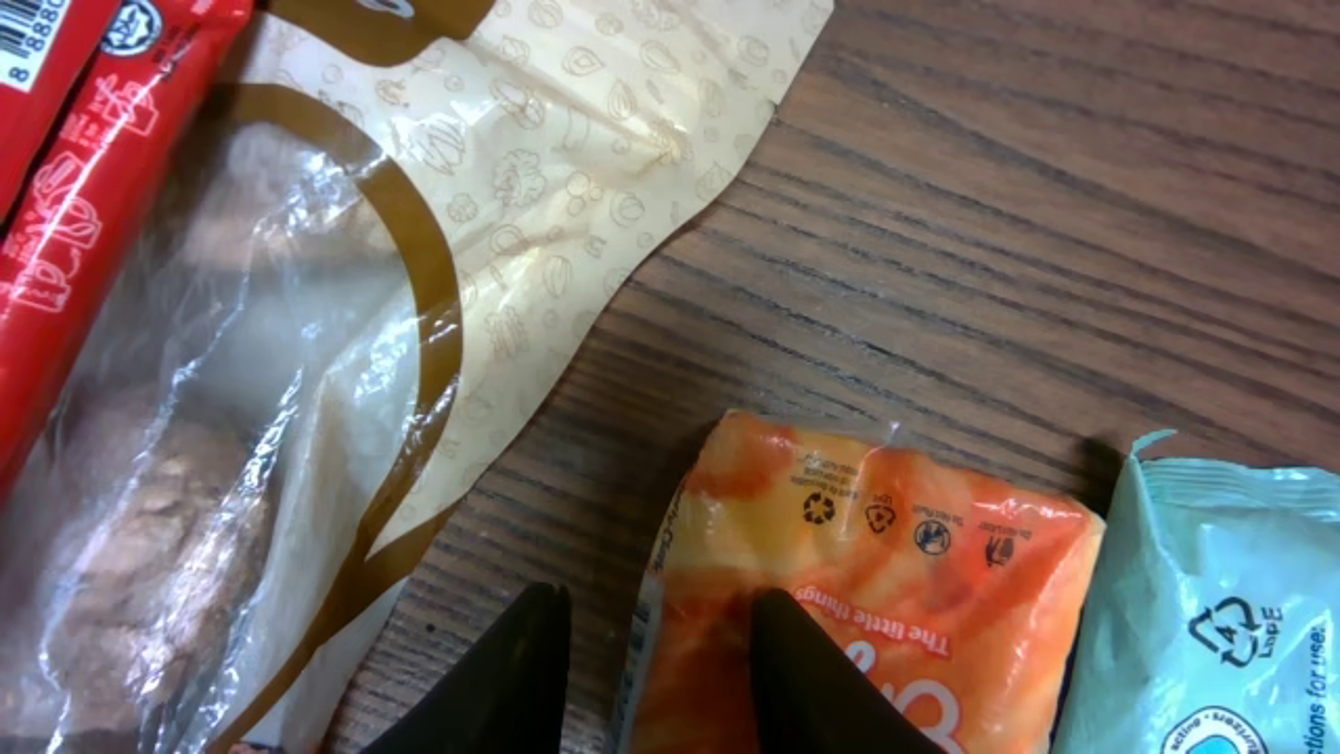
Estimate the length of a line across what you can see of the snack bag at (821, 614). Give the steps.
True size ≈ 5.7 cm
Opposite edges: (649, 575), (1065, 669)
Apparent size = √((1065 - 649)² + (669 - 575)²) = 426 px
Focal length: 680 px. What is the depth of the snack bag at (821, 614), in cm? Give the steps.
Distance = focal length · true size / apparent size = 680 · 5.7 / 426 = 9.1 cm
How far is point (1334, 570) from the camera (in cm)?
9.1
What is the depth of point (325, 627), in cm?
10.2
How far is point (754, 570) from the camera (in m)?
0.091
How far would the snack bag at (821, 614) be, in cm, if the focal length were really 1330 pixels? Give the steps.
Distance = focal length · true size / apparent size = 1330 · 5.7 / 426 = 17.8 cm
